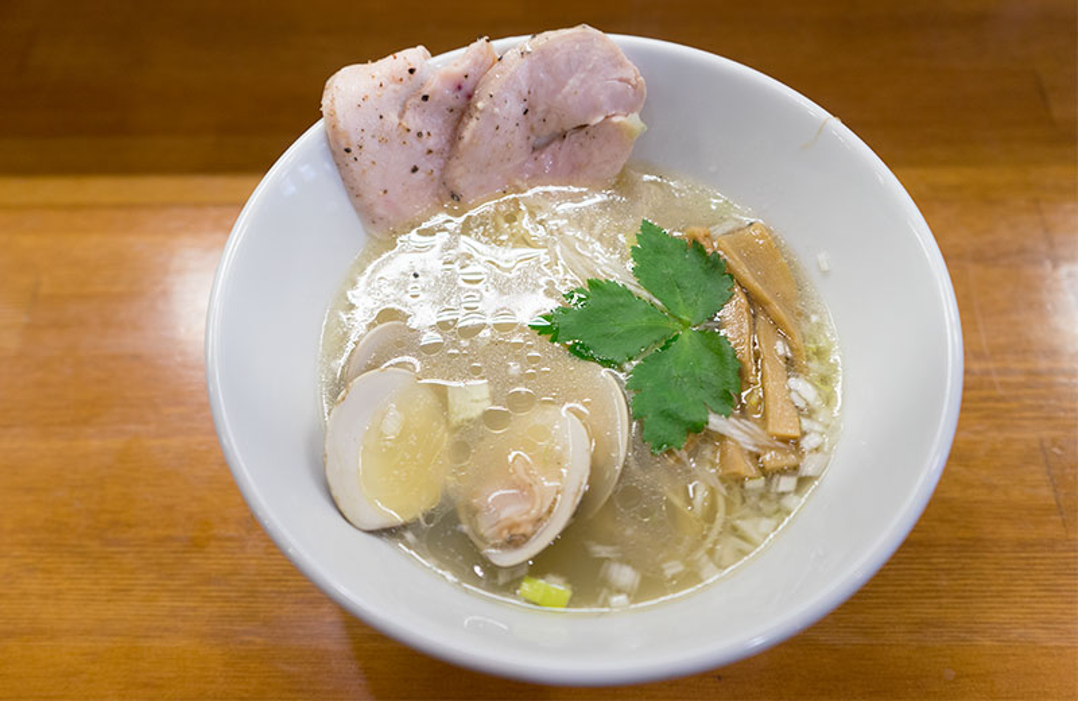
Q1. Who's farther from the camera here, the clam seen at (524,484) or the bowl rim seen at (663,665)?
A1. clam

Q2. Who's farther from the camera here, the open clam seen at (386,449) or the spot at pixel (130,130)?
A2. spot at pixel (130,130)

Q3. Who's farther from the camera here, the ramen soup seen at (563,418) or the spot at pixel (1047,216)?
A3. spot at pixel (1047,216)

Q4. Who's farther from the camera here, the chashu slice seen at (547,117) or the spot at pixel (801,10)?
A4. spot at pixel (801,10)

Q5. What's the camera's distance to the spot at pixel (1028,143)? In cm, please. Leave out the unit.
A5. 43.5

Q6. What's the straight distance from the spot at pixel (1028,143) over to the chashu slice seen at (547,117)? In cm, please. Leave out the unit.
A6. 20.4

